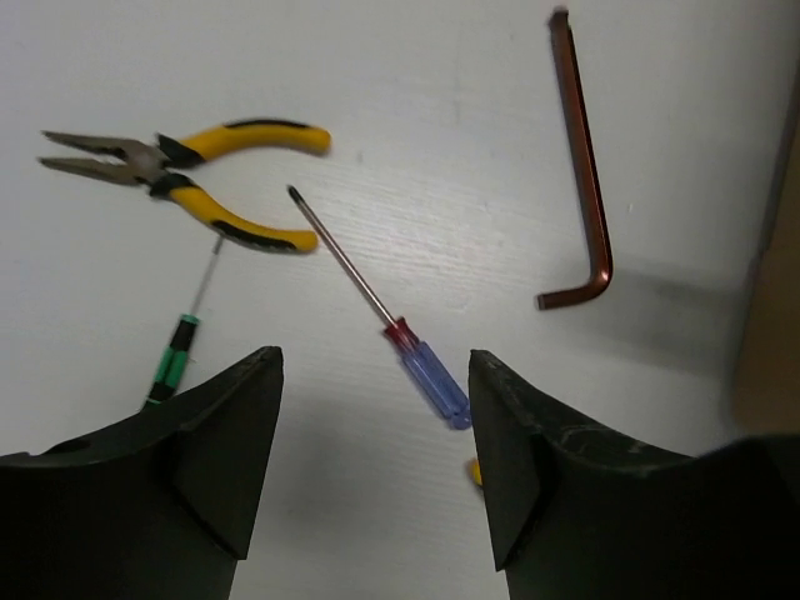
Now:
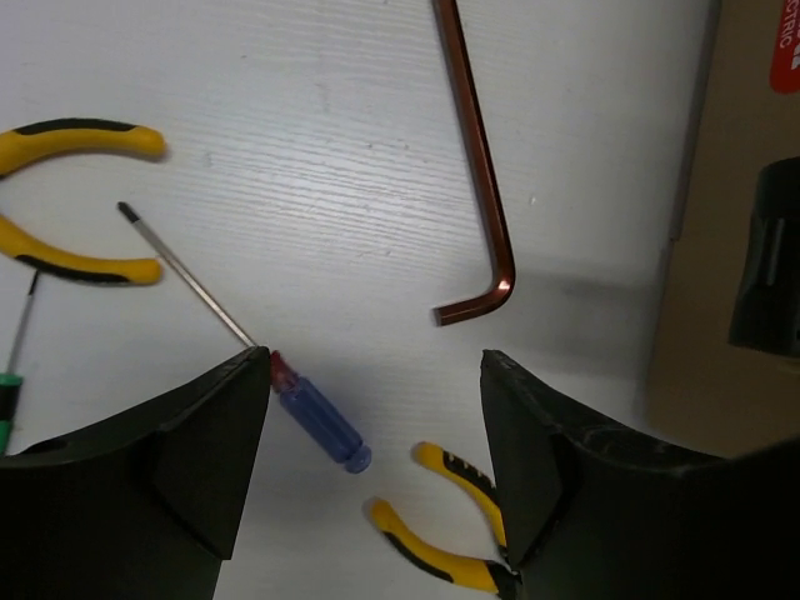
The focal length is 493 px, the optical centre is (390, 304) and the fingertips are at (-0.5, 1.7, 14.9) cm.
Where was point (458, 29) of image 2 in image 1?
[573, 62]
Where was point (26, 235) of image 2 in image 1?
[220, 206]
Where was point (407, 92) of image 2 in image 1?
[525, 112]
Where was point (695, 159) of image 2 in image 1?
[784, 179]
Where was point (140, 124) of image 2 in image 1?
[314, 125]
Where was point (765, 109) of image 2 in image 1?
out of view
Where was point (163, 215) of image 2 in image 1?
[321, 199]
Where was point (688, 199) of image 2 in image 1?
[777, 214]
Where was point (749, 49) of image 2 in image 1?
out of view
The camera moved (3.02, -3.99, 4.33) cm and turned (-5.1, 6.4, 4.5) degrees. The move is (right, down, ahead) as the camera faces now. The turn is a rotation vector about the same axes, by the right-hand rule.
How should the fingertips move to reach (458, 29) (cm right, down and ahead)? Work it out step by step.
Match in image 1: (573, 62)
Lens distortion: small
With the camera's turn undone = (573, 62) rotated by (5.1, -6.4, -4.5) degrees = (499, 2)
Disparity in x = 499 - 458 = 41 px
Pixels from centre = 499 - 390 = 109 px
Depth = (focal length · move right - pixels from centre · move ahead) / disparity = (493 · 3.02 - 109 · 4.33) / 41 = (1488.86 - 471.97) / 41 = 1016.89 / 41 = 24.8 cm
Right of the camera ≈ 3.5 cm
Down from the camera ≈ -14.0 cm
From the fingertips = (right, down, depth) - fingertips = (3.5, -14.0, 24.8) - (-0.5, 1.7, 14.9) = (4.0, -15.7, 9.9) cm
Between the fingers? no
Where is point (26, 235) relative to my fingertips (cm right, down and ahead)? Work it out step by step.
Match in image 1: (220, 206)
Lens distortion: small
With the camera's turn undone = (220, 206) rotated by (5.1, -6.4, -4.5) degrees = (142, 171)
Disparity in x = 142 - 26 = 116 px
Pixels from centre = 142 - 390 = -248 px
Depth = (focal length · move right - pixels from centre · move ahead) / disparity = (493 · 3.02 - (-248) · 4.33) / 116 = (1488.86 - (-1073.84)) / 116 = 2562.7 / 116 = 22.1 cm
Right of the camera ≈ -16.6 cm
Down from the camera ≈ -3.2 cm
From the fingertips = (right, down, depth) - fingertips = (-16.6, -3.2, 22.1) - (-0.5, 1.7, 14.9) = (-16.1, -4.9, 7.2) cm
Between the fingers? no
